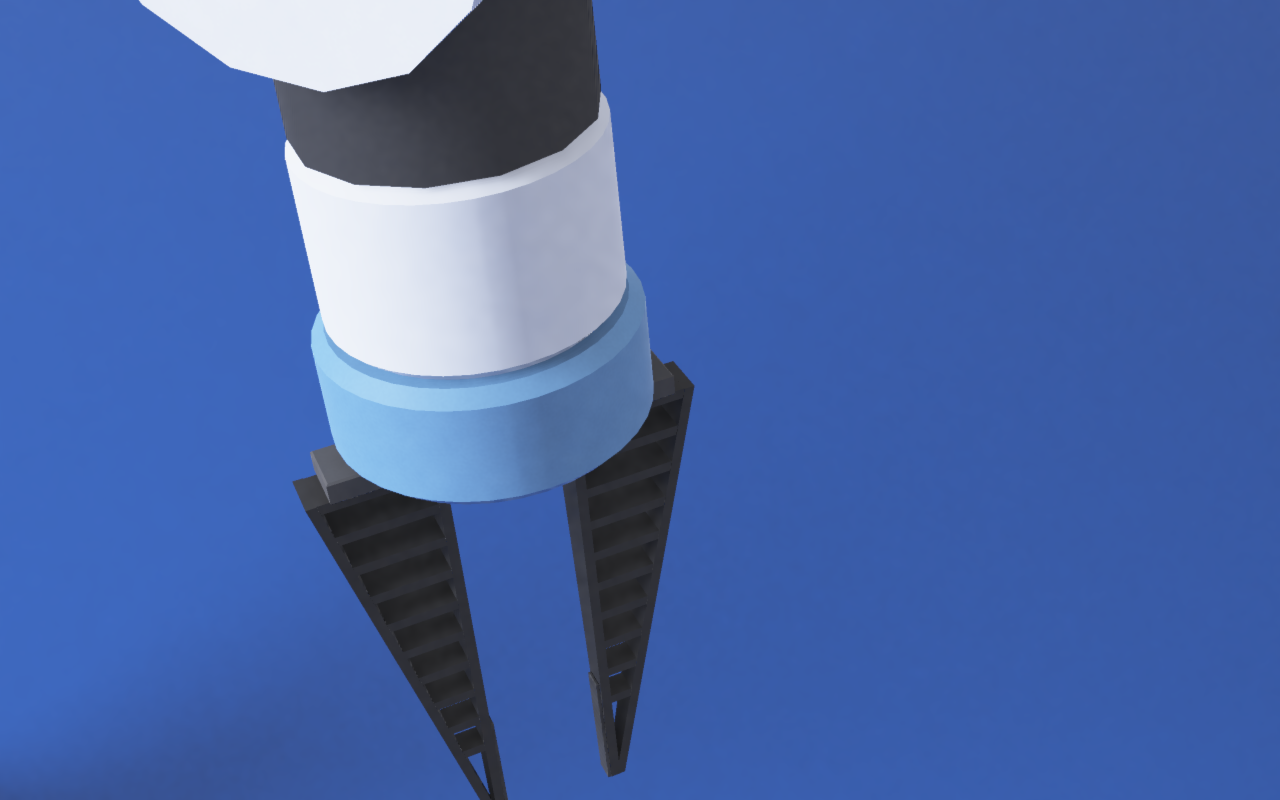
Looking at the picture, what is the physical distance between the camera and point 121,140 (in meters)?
1.213

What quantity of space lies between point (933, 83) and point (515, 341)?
108.8 centimetres

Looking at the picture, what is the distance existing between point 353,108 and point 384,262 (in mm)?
33

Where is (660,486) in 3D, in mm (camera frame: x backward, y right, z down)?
(-418, 5, 22)

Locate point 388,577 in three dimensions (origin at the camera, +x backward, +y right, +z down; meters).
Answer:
(-0.399, -0.061, 0.043)

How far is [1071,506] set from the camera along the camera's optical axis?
99.0 centimetres

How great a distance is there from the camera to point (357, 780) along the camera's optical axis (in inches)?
31.73

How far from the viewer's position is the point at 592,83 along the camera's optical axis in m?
0.330

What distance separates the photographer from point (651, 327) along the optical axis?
1.091 meters

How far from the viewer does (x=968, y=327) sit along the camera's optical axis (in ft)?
3.662

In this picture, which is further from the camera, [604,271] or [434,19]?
[604,271]

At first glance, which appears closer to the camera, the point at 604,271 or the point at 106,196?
the point at 604,271

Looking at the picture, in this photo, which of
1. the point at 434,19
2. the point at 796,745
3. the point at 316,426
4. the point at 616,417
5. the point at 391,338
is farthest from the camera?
the point at 316,426

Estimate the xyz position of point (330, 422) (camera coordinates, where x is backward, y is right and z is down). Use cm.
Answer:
(-37.0, -6.9, 0.5)

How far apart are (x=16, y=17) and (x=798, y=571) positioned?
82.5cm

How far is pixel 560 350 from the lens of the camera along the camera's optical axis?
345 mm

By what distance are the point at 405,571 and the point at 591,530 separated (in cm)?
4.7

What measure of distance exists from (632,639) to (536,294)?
141 mm

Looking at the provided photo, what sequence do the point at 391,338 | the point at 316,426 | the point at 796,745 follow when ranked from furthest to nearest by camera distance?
the point at 316,426 → the point at 796,745 → the point at 391,338

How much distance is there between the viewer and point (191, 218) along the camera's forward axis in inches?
45.12

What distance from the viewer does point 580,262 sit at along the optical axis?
33.9 centimetres

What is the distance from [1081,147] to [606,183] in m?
1.037
